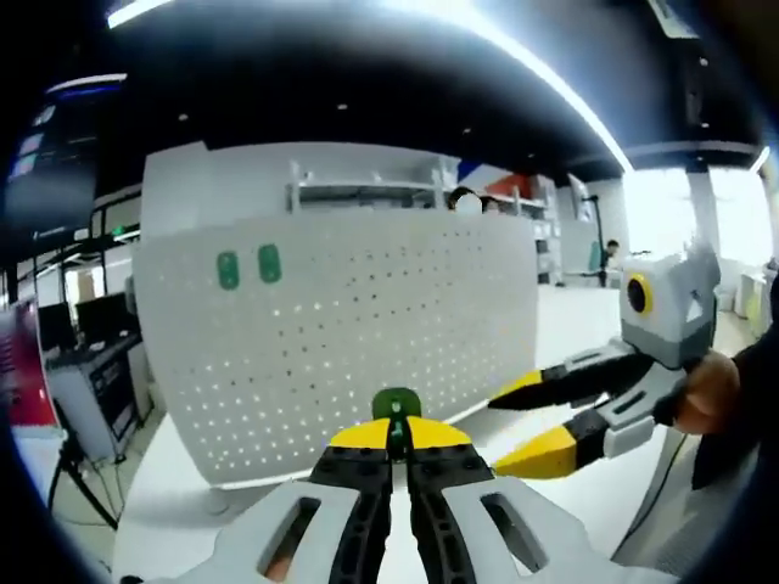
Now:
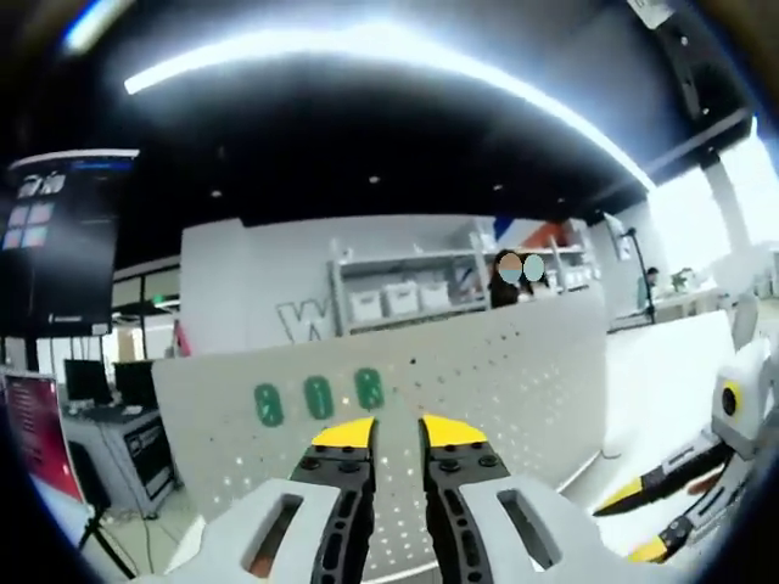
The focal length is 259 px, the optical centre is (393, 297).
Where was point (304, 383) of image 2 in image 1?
[260, 251]
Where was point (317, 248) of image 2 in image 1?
[277, 172]
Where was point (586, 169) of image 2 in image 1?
[562, 133]
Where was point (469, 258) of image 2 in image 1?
[428, 193]
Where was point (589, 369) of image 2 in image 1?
[517, 288]
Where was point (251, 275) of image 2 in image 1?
[210, 197]
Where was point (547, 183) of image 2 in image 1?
[519, 136]
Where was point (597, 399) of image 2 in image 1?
[524, 320]
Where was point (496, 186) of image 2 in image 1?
[465, 129]
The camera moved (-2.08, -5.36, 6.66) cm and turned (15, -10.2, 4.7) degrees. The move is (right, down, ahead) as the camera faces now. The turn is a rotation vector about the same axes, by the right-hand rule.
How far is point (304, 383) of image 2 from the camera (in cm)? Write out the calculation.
Match in image 1: (260, 251)
Lens distortion: too large to triangulate
Depth by eye ≈ 23.2 cm
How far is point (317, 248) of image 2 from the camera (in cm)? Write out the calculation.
Match in image 1: (277, 172)
Lens distortion: too large to triangulate
Depth by eye ≈ 274.1 cm
